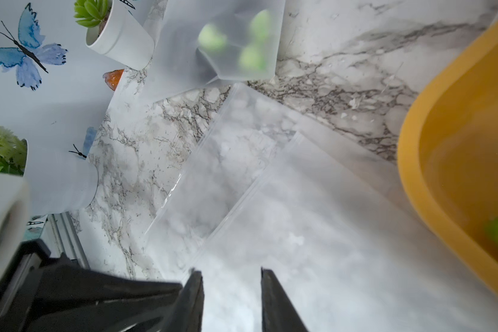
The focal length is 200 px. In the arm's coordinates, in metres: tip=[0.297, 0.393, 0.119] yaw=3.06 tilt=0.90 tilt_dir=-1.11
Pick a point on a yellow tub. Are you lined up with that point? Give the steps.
Yellow tub: pixel (456, 137)
Going straight down, the gripper lands at: (292, 258)
Error right in the picture: about 0.119 m
Error up in the picture: about 0.080 m
Picture right, in the arm's axes = (cos(yaw), sin(yaw)) = (cos(3.06), sin(3.06)) = (-0.997, 0.082)
Picture up, in the arm's axes = (-sin(yaw), cos(yaw)) = (-0.082, -0.997)
Move = error right * picture right + error up * picture up = 0.119 * (-0.997, 0.082) + 0.080 * (-0.082, -0.997) = (-0.125, -0.070) m
New position = tip + move = (0.297, 0.393) + (-0.125, -0.070) = (0.172, 0.323) m
Distance to move = sqrt((-0.125)^2 + (-0.070)^2) = 0.143 m
Lined up (within 0.02 m)? 0.143 >= 0.02, so no
